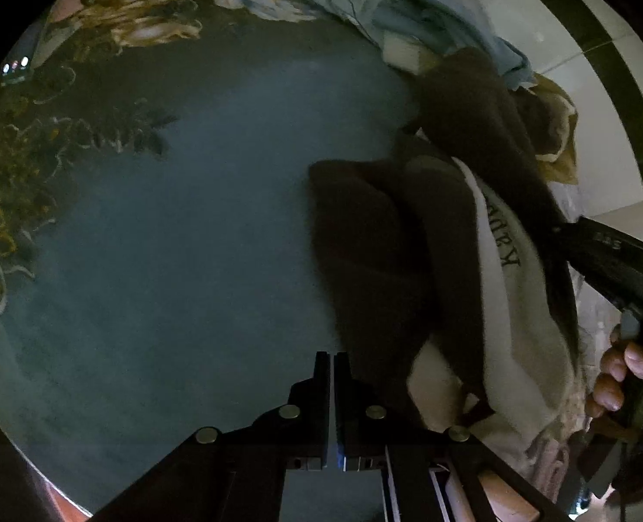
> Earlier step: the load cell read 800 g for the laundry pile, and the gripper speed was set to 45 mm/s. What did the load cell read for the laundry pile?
The load cell read 800 g.
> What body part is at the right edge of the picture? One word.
Hand
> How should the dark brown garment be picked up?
Pinch a fold and lift gently.
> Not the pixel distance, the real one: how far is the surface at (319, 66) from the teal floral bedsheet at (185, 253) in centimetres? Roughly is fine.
The segment joining the surface at (319, 66) and the teal floral bedsheet at (185, 253) has a length of 31 cm.
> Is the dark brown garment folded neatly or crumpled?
The dark brown garment is crumpled.
